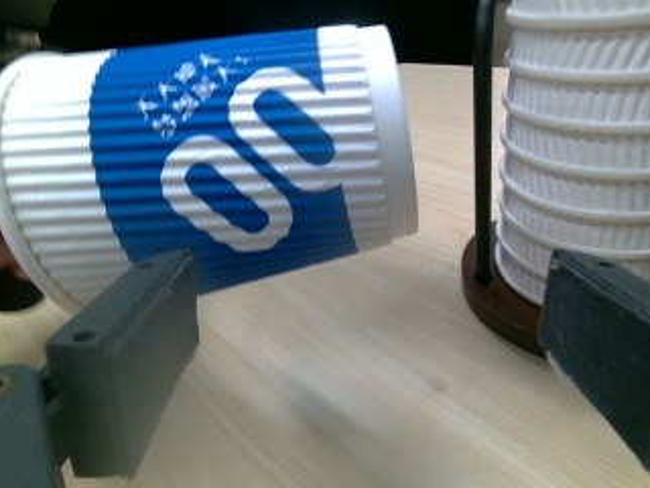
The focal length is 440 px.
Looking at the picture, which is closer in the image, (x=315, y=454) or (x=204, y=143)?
(x=204, y=143)

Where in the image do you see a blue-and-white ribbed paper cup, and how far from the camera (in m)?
[206,173], 0.097 m

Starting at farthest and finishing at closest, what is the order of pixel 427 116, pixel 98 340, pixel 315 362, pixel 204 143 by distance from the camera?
pixel 427 116 > pixel 315 362 > pixel 204 143 > pixel 98 340

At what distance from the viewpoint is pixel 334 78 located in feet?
0.318

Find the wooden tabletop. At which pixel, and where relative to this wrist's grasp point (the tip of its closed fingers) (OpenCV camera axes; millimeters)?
(348,344), offset (0, 39, 86)

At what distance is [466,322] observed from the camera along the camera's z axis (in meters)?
0.196

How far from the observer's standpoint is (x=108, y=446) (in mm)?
65

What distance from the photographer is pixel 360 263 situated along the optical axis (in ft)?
0.820

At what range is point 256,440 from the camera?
0.542 feet

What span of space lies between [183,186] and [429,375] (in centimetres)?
12.5

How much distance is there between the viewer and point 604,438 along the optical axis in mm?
142

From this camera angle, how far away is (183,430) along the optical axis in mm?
175

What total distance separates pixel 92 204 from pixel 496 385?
149 millimetres

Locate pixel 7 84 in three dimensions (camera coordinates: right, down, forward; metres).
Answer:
(-0.074, -0.037, 0.103)

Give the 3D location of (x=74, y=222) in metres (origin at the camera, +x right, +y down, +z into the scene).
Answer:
(-0.057, -0.005, 0.100)

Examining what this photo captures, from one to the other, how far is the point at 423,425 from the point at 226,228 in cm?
10.6

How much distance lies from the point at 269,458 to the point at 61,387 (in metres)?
0.112

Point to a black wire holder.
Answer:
(482, 143)

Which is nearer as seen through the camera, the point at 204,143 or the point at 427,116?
the point at 204,143

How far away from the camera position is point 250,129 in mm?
96
